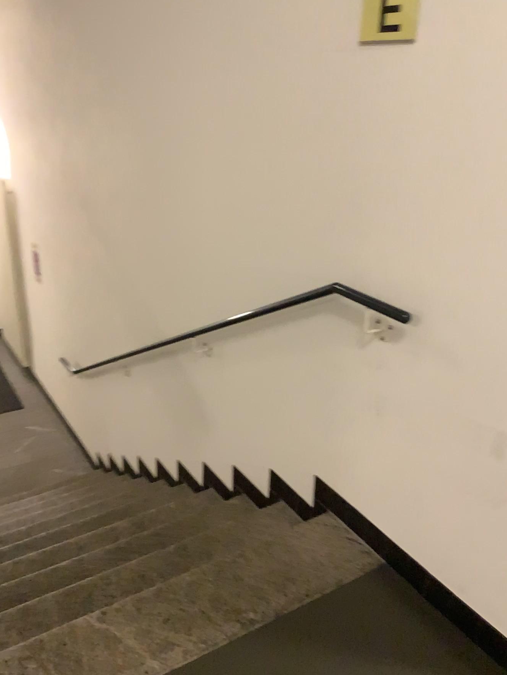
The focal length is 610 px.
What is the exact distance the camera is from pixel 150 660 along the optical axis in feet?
5.48

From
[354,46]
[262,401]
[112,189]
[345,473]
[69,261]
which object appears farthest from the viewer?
[69,261]

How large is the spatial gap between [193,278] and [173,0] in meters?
1.20

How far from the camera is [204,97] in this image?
2.56m

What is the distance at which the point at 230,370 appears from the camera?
9.13 ft

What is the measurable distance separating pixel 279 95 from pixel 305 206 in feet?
1.33

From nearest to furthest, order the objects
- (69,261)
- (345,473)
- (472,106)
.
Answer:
1. (472,106)
2. (345,473)
3. (69,261)

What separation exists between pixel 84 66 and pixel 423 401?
297cm

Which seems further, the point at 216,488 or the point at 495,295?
the point at 216,488

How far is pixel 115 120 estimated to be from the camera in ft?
11.4

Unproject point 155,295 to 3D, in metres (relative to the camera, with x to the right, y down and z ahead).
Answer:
(-0.54, -0.23, 3.39)

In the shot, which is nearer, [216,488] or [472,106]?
[472,106]

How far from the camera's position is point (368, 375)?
1.98 metres

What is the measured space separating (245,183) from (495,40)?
1.19m

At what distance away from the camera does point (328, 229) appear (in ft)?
6.62

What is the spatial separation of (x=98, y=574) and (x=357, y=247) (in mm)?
1479

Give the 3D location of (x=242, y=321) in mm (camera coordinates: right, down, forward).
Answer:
(-46, -65, 2497)

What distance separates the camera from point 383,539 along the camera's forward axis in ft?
6.78

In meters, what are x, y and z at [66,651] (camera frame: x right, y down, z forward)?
(-0.51, 0.86, 1.69)

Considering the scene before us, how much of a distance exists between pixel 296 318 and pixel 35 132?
10.4ft

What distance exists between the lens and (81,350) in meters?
4.47

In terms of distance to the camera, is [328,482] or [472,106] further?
[328,482]

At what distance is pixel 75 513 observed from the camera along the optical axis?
333cm
